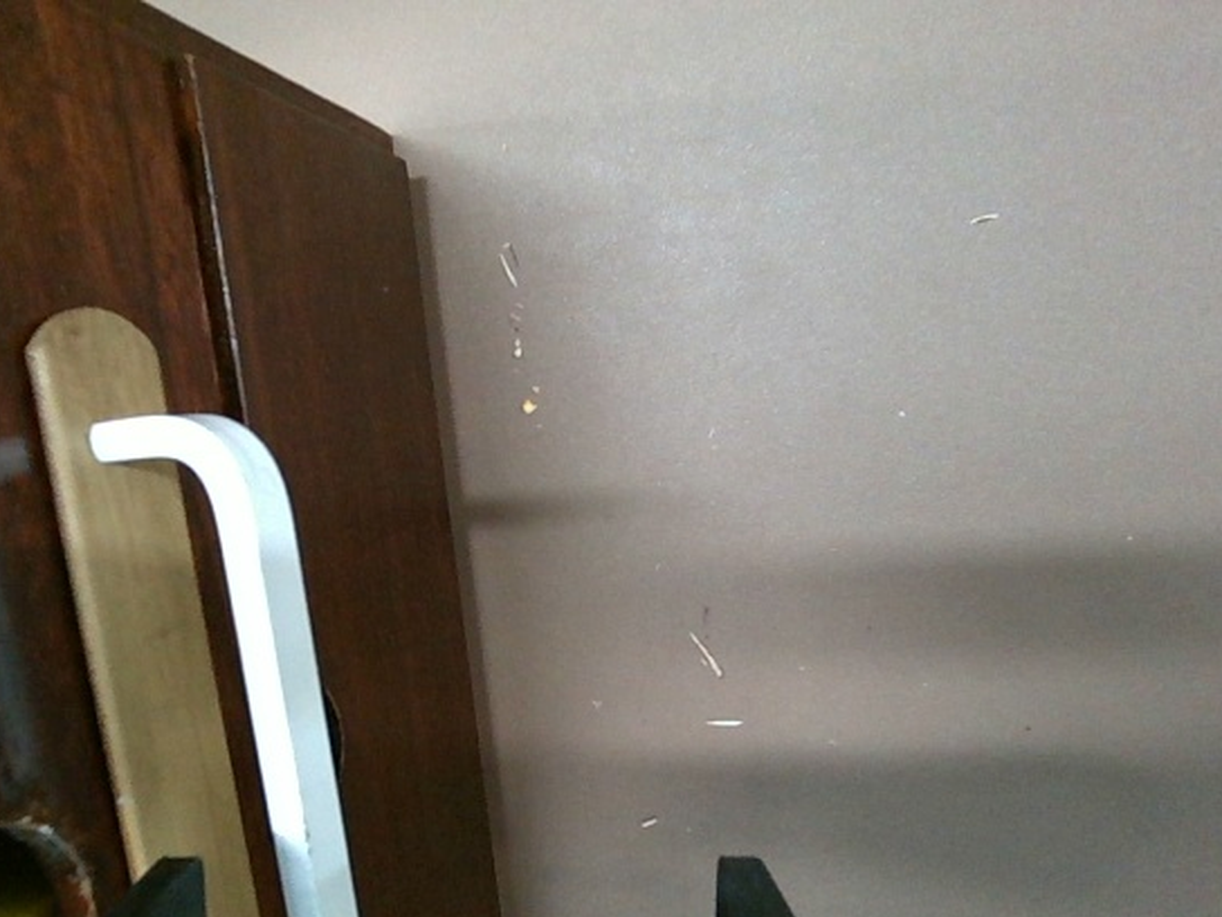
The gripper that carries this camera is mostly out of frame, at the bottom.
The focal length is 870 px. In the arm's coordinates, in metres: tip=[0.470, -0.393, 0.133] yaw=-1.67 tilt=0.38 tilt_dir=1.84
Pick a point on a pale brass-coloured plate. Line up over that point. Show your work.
Pale brass-coloured plate: at (129, 675)
Spot straight below the gripper: (632, 646)
Offset right in the picture ~ -0.057 m
Offset up in the picture ~ 0.041 m (measured in the arm's xy plane; from this camera angle, the point appears below the landing spot)
Picture right, in the arm's axes = (cos(yaw), sin(yaw)) = (cos(-1.67), sin(-1.67)) = (-0.099, -0.995)
Picture up, in the arm's axes = (-sin(yaw), cos(yaw)) = (0.995, -0.099)
Move = offset right * picture right + offset up * picture up = -0.057 * (-0.099, -0.995) + 0.041 * (0.995, -0.099) = (0.046, 0.053) m
Goal = tip + move = (0.470, -0.393) + (0.046, 0.053) = (0.516, -0.340) m
Length of the move = sqrt(0.046**2 + 0.053**2) = 0.070 m
Already lined up (within 0.02 m)? 0.070 >= 0.02, so no
